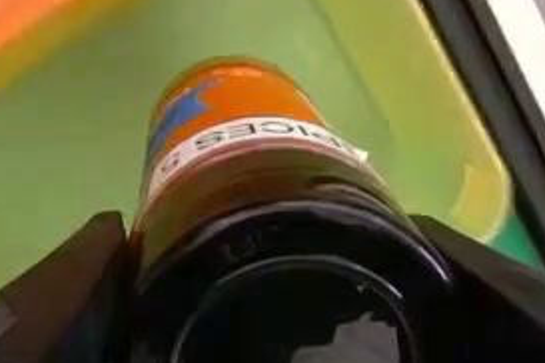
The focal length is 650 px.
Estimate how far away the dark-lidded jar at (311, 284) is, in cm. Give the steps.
Real span ≈ 3.9 cm
Opposite edges: (140, 260), (456, 305)
Apparent span = √((456 - 140)² + (305 - 260)²) = 319 px
Distance = focal length · real span / apparent span = 650 · 3.9 / 319 = 7.9 cm
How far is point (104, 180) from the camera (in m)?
0.243
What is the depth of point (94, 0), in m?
0.226
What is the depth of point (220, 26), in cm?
23.7
